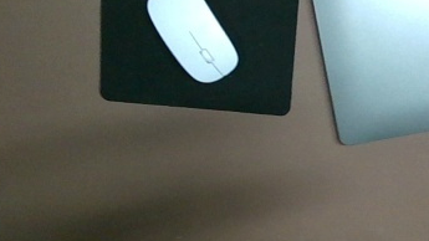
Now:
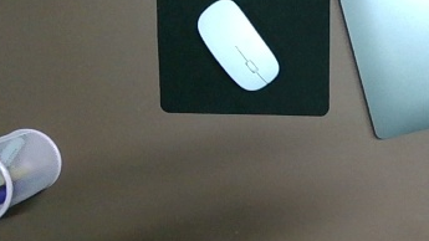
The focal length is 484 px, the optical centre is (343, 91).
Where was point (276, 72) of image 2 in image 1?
[234, 64]
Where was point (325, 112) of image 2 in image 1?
[285, 111]
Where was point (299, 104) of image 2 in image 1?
[257, 101]
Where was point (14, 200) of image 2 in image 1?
out of view
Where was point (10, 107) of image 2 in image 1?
out of view
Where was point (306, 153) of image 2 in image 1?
[262, 155]
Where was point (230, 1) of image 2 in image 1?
out of view
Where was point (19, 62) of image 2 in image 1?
out of view
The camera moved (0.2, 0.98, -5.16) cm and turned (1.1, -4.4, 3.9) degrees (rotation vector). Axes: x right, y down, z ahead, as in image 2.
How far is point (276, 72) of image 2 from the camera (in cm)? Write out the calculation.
In image 1: (234, 64)
Lens distortion: small
Without the rotation = (234, 64) rotated by (-1.1, 4.4, -3.9) degrees = (271, 80)
Disparity in y = 80 - 72 = 8 px, too small to triangulate
Depth by eye ≈ 56.3 cm
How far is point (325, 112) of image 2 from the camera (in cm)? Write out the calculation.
In image 1: (285, 111)
Lens distortion: small
Without the rotation = (285, 111) rotated by (-1.1, 4.4, -3.9) degrees = (324, 123)
Disparity in y = 123 - 112 = 11 px
Pixels from centre = 123 - 91 = 32 px
Depth = (focal length × move down - pixels from centre × move ahead) / disparity = (484 × 0.98 - 32 × (-5.16)) / 11 = (474.32 - (-165.12)) / 11 = 639.44 / 11 = 58.1 cm
